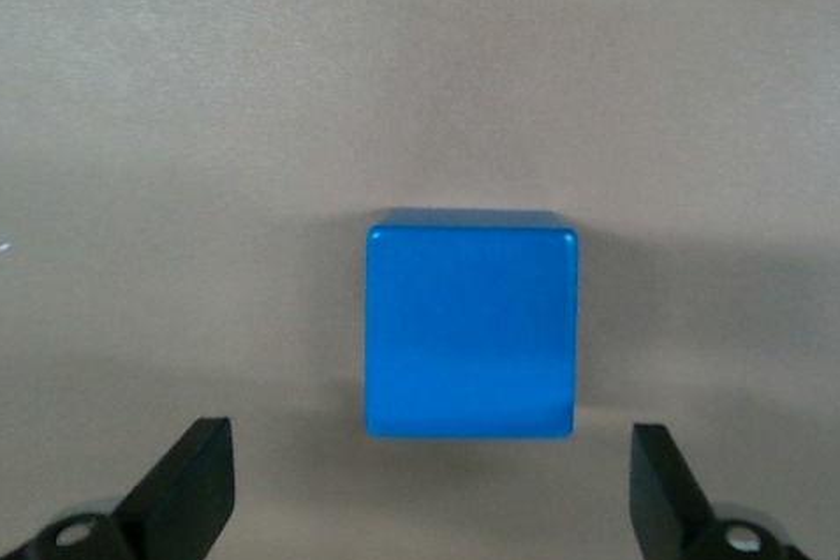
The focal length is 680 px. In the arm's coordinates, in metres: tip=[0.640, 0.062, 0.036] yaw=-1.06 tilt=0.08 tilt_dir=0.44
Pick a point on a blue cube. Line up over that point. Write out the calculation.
Blue cube: pixel (471, 324)
Where the gripper would land: (438, 440)
Gap right in the picture ≈ 0.008 m
Gap up in the picture ≈ 0.030 m
Picture right, in the arm's axes = (cos(yaw), sin(yaw)) = (cos(-1.06), sin(-1.06)) = (0.489, -0.872)
Picture up, in the arm's axes = (-sin(yaw), cos(yaw)) = (0.872, 0.489)
Move = gap right × picture right + gap up × picture up = 0.008 × (0.489, -0.872) + 0.030 × (0.872, 0.489) = (0.030, 0.008) m
Target = tip + move = (0.640, 0.062) + (0.030, 0.008) = (0.670, 0.070) m
Distance to move = √(0.030² + 0.008²) = 0.031 m
Lined up already (within 0.02 m)? 0.031 ≥ 0.02, so no
